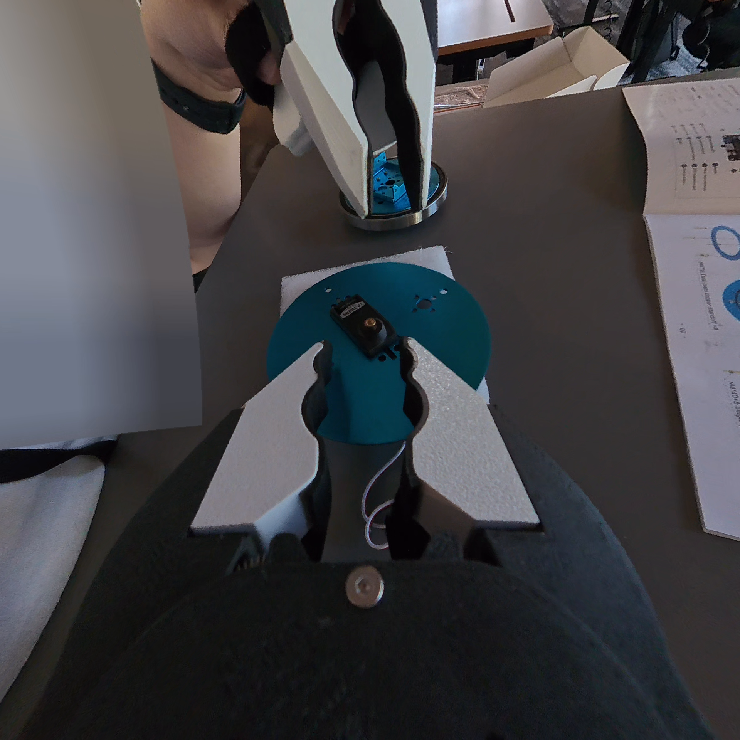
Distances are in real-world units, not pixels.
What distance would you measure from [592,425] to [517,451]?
108 mm

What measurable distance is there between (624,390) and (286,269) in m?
0.246

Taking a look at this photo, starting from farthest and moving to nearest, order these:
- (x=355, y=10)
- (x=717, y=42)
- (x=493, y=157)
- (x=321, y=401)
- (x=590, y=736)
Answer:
(x=717, y=42), (x=493, y=157), (x=355, y=10), (x=321, y=401), (x=590, y=736)

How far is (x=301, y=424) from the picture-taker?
88 mm

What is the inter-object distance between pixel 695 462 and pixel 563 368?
67 millimetres

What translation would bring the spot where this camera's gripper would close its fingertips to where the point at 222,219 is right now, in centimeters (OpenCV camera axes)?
(-14.8, -14.0, 16.3)

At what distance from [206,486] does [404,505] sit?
103 millimetres

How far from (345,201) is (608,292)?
0.210 meters

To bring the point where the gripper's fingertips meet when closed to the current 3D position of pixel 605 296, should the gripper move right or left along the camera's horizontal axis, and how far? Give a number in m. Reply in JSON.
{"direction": "right", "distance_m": 0.149}

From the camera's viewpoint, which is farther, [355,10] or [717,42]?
[717,42]

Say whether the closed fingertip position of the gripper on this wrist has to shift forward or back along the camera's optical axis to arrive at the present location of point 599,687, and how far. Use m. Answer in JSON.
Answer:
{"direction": "back", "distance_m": 0.113}

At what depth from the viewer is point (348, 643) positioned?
4.4 centimetres

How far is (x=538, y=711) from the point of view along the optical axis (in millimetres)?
38

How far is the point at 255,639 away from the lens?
45mm

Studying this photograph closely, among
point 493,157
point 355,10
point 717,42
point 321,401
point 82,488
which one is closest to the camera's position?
point 321,401

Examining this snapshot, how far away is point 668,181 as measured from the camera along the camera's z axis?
22.2 centimetres

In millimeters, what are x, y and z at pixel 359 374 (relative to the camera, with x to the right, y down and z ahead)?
(-6, 2, 155)

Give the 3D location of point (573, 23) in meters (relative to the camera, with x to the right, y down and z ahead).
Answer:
(2.185, -3.715, 3.330)

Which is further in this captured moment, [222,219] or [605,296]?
[222,219]

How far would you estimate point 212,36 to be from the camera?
15.6 centimetres

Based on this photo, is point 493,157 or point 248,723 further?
point 493,157

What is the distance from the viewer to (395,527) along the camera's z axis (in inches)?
5.78

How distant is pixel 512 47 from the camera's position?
1610 mm

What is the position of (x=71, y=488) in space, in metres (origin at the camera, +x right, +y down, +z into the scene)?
(-0.164, 0.065, 0.171)

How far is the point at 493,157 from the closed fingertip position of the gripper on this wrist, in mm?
262

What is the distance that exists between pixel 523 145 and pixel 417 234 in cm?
15.1

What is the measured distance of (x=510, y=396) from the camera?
172 mm
